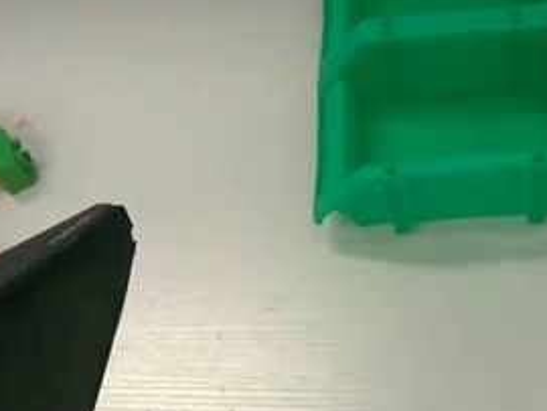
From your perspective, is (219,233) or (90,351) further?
(219,233)

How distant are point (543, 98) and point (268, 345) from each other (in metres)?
0.26

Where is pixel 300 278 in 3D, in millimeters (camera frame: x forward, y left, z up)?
(538, -19, -47)

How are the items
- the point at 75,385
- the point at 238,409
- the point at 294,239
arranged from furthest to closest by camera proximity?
the point at 294,239 → the point at 238,409 → the point at 75,385

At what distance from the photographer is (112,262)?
14.9 cm

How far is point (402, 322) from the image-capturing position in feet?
1.67

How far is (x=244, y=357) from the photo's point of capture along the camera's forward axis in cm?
52.0

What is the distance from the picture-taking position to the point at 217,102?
0.63 meters

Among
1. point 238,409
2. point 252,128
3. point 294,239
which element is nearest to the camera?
point 238,409

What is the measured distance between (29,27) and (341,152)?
1.134ft

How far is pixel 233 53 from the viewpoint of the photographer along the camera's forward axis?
2.148 feet

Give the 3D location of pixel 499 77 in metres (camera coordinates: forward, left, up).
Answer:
(0.550, -0.161, 0.090)

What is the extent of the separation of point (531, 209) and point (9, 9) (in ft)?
1.65

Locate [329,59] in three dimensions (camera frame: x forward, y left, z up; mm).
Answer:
(565, -40, 105)

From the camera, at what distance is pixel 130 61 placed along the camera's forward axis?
2.212ft

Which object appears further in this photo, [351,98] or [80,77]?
[80,77]

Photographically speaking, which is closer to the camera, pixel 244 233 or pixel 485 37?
pixel 485 37

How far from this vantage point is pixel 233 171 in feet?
1.95

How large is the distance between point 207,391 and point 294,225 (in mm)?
123

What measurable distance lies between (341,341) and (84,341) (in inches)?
15.22

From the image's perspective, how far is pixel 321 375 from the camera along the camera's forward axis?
0.50m

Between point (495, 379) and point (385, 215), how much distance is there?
0.12 meters

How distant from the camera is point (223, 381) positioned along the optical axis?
1.686 feet
